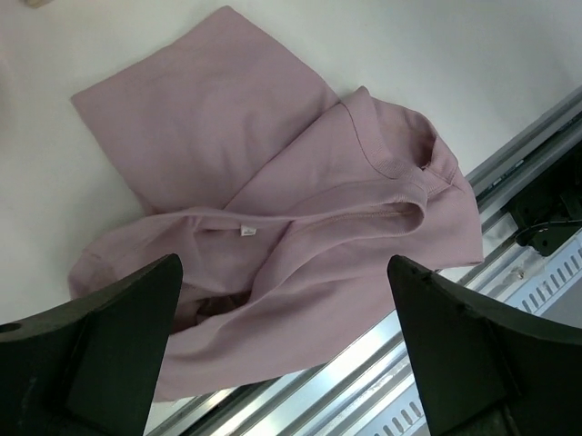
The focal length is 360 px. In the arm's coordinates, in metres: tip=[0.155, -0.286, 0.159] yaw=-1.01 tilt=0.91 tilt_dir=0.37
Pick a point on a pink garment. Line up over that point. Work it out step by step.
Pink garment: at (231, 141)
Going straight down, the gripper lands at: (250, 249)
Gap right in the image ≈ -0.014 m
Gap up in the image ≈ 0.088 m
Image right, in the arm's axes = (cos(yaw), sin(yaw)) = (cos(-1.01), sin(-1.01)) = (0.532, -0.847)
Image up, in the arm's axes = (-sin(yaw), cos(yaw)) = (0.847, 0.532)
Move = gap right × image right + gap up × image up = -0.014 × (0.532, -0.847) + 0.088 × (0.847, 0.532) = (0.067, 0.059) m
Target = tip + move = (0.155, -0.286) + (0.067, 0.059) = (0.222, -0.227) m
Length of the move = √(0.067² + 0.059²) = 0.089 m
Lined up before the move (within 0.02 m)? 0.089 ≥ 0.02, so no
